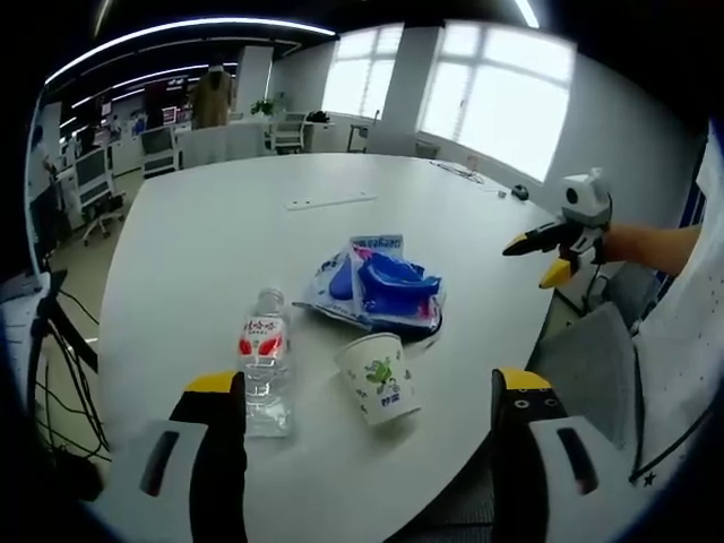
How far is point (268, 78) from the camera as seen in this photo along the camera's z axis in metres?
3.99

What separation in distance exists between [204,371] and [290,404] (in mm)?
108

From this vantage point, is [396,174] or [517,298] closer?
[517,298]

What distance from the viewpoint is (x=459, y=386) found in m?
0.26

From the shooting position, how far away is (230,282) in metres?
0.32

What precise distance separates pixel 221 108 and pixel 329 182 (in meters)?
2.22

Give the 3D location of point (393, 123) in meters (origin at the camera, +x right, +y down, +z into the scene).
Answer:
(0.342, -2.020, 2.854)

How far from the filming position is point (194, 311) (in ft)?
0.86

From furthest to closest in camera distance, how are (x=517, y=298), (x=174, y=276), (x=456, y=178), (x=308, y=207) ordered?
1. (x=456, y=178)
2. (x=308, y=207)
3. (x=517, y=298)
4. (x=174, y=276)

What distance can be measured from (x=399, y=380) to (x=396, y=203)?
0.60 m

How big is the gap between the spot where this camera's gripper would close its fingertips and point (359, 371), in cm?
9.1

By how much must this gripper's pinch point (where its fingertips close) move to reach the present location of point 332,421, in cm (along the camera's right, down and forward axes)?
(-3.4, 10.3, 7.9)

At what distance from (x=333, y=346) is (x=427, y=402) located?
13.1cm

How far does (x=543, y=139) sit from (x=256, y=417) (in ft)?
9.14

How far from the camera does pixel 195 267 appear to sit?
32.5cm

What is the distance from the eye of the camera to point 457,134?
2.35 m

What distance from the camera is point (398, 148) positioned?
187.5 cm

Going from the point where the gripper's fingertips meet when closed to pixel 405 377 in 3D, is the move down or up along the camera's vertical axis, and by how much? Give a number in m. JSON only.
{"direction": "down", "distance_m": 0.050}

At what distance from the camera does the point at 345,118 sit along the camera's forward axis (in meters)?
3.41

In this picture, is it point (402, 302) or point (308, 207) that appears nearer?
point (402, 302)

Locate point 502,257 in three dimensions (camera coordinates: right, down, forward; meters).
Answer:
(0.369, -0.033, 0.580)

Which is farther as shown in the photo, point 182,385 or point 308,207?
point 308,207

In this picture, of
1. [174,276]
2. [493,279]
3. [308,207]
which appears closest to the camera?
[174,276]

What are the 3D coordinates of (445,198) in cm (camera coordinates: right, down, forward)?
(30.2, -27.9, 87.5)

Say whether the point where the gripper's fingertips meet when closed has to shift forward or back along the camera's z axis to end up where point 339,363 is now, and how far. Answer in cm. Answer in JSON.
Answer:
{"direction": "forward", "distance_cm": 9.8}

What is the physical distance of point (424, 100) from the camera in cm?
241.6

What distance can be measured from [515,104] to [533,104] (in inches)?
8.45
